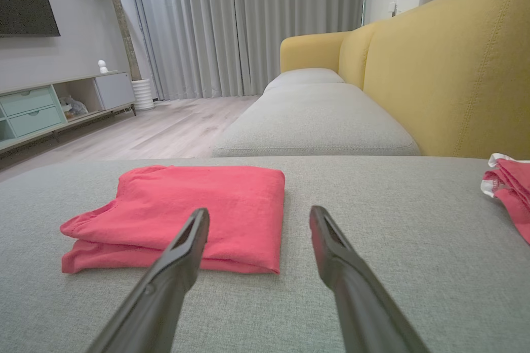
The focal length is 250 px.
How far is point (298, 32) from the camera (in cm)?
311.2
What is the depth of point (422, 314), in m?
0.18
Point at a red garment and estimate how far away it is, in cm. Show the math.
Pixel: (124, 232)
Edge pixels: (71, 219), (282, 219)
Span in the image = 282 - 71 = 211 px
Actual span ≈ 21.6 cm
Distance = focal length × actual span / span in the image = 250 × 21.6 / 211 = 25.6 cm
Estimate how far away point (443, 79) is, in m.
0.55
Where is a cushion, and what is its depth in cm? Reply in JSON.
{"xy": [310, 118], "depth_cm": 72.2}
